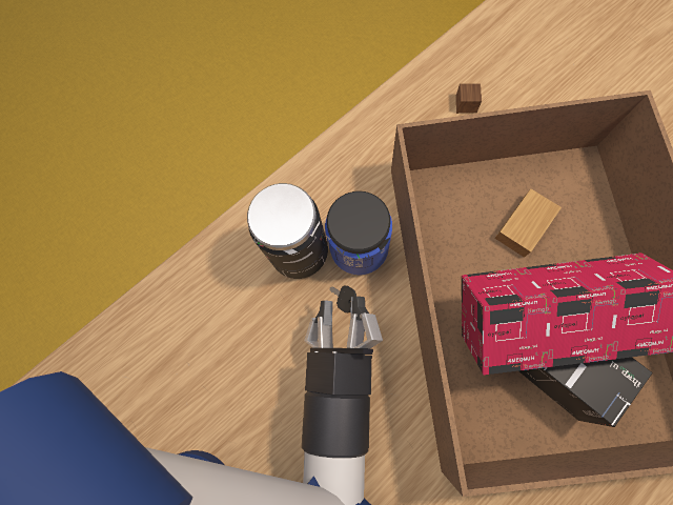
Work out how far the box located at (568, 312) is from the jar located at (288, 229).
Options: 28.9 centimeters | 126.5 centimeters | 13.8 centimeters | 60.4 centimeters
28.9 centimeters
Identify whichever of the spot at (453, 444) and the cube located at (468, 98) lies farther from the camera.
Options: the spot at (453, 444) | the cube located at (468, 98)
the cube located at (468, 98)
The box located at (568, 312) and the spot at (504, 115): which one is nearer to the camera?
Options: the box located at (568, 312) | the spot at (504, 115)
the box located at (568, 312)
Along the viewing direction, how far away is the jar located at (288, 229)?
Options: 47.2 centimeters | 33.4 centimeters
47.2 centimeters
